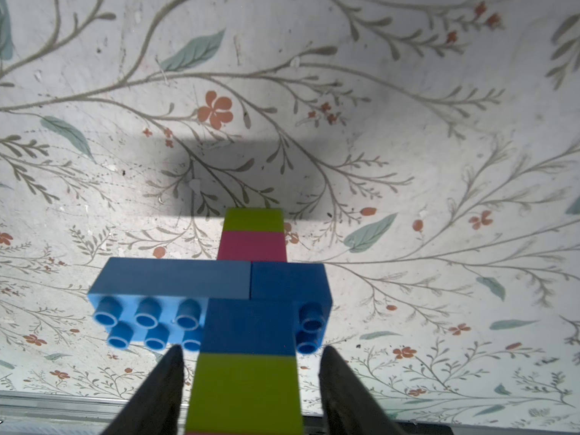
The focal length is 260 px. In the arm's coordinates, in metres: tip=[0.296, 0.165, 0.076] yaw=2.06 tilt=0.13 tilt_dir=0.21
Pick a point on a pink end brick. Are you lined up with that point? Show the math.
Pink end brick: pixel (244, 246)
Spot straight below the gripper: (261, 234)
Gap right in the image ≈ -0.007 m
Gap up in the image ≈ 0.016 m (measured parallel to the ground, though from here the point appears below the landing spot)
Image right, in the arm's axes = (cos(yaw), sin(yaw)) = (cos(2.06), sin(2.06)) = (-0.470, 0.883)
Image up, in the arm's axes = (-sin(yaw), cos(yaw)) = (-0.883, -0.470)
Move = gap right × image right + gap up × image up = -0.007 × (-0.470, 0.883) + 0.016 × (-0.883, -0.470) = (-0.011, -0.014) m
Goal = tip + move = (0.296, 0.165) + (-0.011, -0.014) = (0.285, 0.151) m
Distance to move = √((-0.011)² + (-0.014)²) = 0.018 m
Lined up (within 0.02 m)? 0.018 < 0.02, so yes
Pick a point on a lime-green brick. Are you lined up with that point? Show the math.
Lime-green brick: pixel (244, 219)
Spot straight below the gripper: (261, 234)
Gap right in the image ≈ -0.009 m
Gap up in the image ≈ 0.017 m
Image right, in the arm's axes = (cos(yaw), sin(yaw)) = (cos(2.06), sin(2.06)) = (-0.470, 0.883)
Image up, in the arm's axes = (-sin(yaw), cos(yaw)) = (-0.883, -0.470)
Move = gap right × image right + gap up × image up = -0.009 × (-0.470, 0.883) + 0.017 × (-0.883, -0.470) = (-0.011, -0.016) m
Goal = tip + move = (0.296, 0.165) + (-0.011, -0.016) = (0.285, 0.149) m
Distance to move = √((-0.011)² + (-0.016)²) = 0.019 m
Lined up (within 0.02 m)? 0.019 < 0.02, so yes
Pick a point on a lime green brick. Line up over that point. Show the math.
Lime green brick: pixel (244, 400)
Spot straight below the gripper: (261, 234)
Gap right in the image ≈ -0.003 m
Gap up in the image ≈ 0.014 m (measured parallel to the ground, though from here the point appears below the landing spot)
Image right, in the arm's axes = (cos(yaw), sin(yaw)) = (cos(2.06), sin(2.06)) = (-0.470, 0.883)
Image up, in the arm's axes = (-sin(yaw), cos(yaw)) = (-0.883, -0.470)
Move = gap right × image right + gap up × image up = -0.003 × (-0.470, 0.883) + 0.014 × (-0.883, -0.470) = (-0.011, -0.009) m
Goal = tip + move = (0.296, 0.165) + (-0.011, -0.009) = (0.285, 0.156) m
Distance to move = √((-0.011)² + (-0.009)²) = 0.014 m
Lined up before the move (within 0.02 m)? 0.014 < 0.02, so yes
